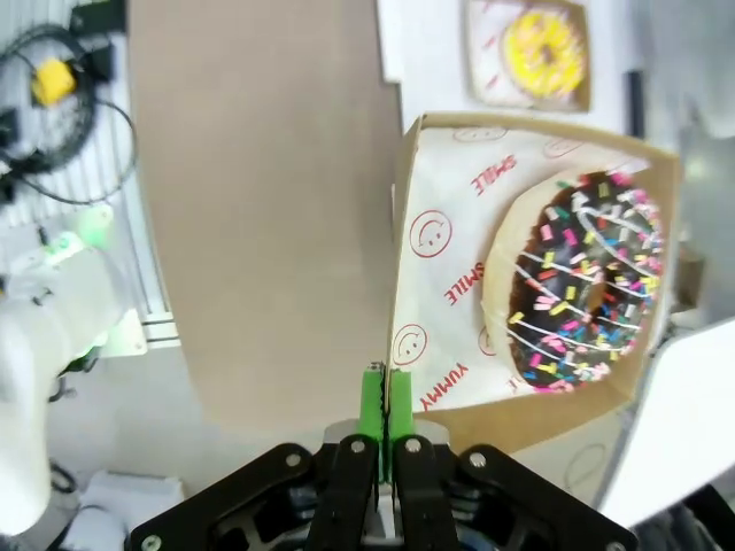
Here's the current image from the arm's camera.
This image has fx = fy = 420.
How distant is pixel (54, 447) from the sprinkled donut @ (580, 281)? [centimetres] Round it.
224
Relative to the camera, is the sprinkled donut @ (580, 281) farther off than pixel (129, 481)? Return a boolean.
False
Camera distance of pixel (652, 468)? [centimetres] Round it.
74
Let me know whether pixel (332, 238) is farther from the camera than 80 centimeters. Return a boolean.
False
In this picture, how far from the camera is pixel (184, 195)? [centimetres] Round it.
39
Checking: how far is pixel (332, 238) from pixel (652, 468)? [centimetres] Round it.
90
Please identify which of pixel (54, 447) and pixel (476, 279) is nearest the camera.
pixel (476, 279)
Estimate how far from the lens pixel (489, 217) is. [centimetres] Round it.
15
